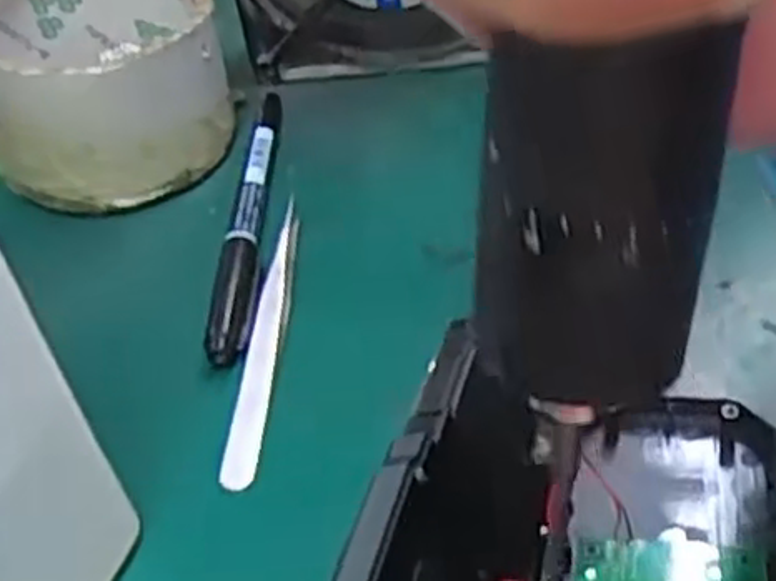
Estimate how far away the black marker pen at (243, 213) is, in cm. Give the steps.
Opposite edges: (273, 93), (219, 368)
Physical size across the line of sight ≈ 9.4 cm
Size in pixels = sqrt((273 - 219)^2 + (368 - 93)^2) = 280 px
Focal length ≈ 1060 px
Distance from the camera = focal length * physical size / size in pixels = 1060 * 9.4 / 280 = 35.6 cm
